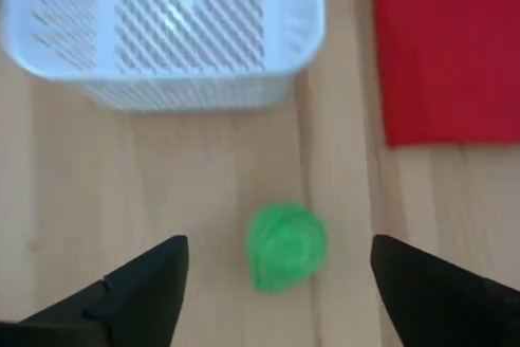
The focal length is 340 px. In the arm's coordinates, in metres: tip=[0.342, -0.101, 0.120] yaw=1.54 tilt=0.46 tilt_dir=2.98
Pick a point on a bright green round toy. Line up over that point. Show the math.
Bright green round toy: at (286, 245)
Spot straight below the gripper: (259, 242)
Gap right in the image ≈ 0.016 m
Gap up in the image ≈ -0.002 m
Image right, in the arm's axes = (cos(yaw), sin(yaw)) = (cos(1.54), sin(1.54)) = (0.031, 1.000)
Image up, in the arm's axes = (-sin(yaw), cos(yaw)) = (-1.000, 0.031)
Move = gap right × image right + gap up × image up = 0.016 × (0.031, 1.000) + (-0.002) × (-1.000, 0.031) = (0.002, 0.016) m
New position = tip + move = (0.342, -0.101) + (0.002, 0.016) = (0.344, -0.085) m
Distance to move = √(0.002² + 0.016²) = 0.016 m
Lined up already (within 0.02 m)? 0.016 < 0.02, so yes
